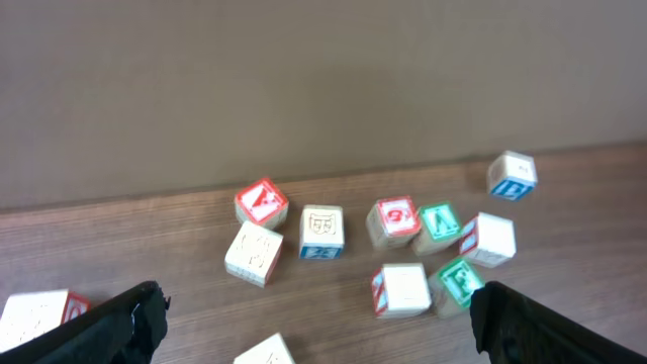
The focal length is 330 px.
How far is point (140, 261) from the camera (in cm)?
23.8
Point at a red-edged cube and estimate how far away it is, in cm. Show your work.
Location: (259, 201)
Opposite edges: (247, 187), (275, 228)
Size in pixels = √((275 - 247)² + (228 - 187)²) = 50 px
Actual size ≈ 3.8 cm
Depth = focal length × actual size / size in pixels = 330 × 3.8 / 50 = 25.1 cm
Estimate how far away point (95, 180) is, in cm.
23.3
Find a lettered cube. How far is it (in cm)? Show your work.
Location: (511, 171)
Opposite edges: (488, 169), (535, 182)
Size in pixels = √((535 - 488)² + (182 - 169)²) = 49 px
Actual size ≈ 4.4 cm
Depth = focal length × actual size / size in pixels = 330 × 4.4 / 49 = 29.6 cm
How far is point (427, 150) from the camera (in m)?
0.312
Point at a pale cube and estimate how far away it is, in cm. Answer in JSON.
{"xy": [36, 311], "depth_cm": 18.6}
